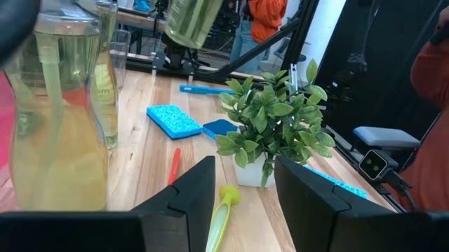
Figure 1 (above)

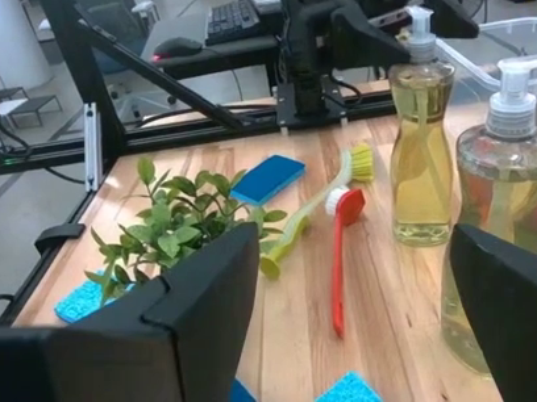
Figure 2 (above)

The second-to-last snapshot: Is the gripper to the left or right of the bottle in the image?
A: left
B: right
B

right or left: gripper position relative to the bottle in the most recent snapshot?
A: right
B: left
B

